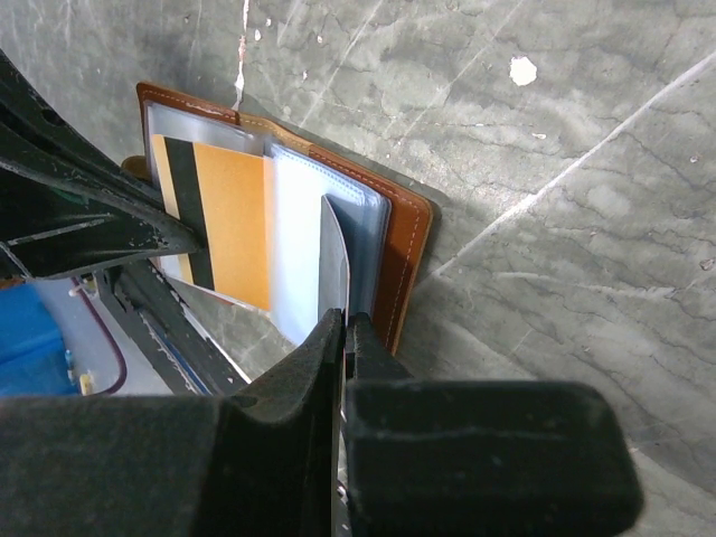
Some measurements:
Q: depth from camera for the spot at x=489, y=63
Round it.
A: around 5 inches
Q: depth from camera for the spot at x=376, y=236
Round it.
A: around 6 inches
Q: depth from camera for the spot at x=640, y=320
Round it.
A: around 4 inches
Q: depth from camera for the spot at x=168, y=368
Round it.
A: around 15 inches
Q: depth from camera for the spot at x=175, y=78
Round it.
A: around 9 inches
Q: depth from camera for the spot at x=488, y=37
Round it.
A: around 5 inches
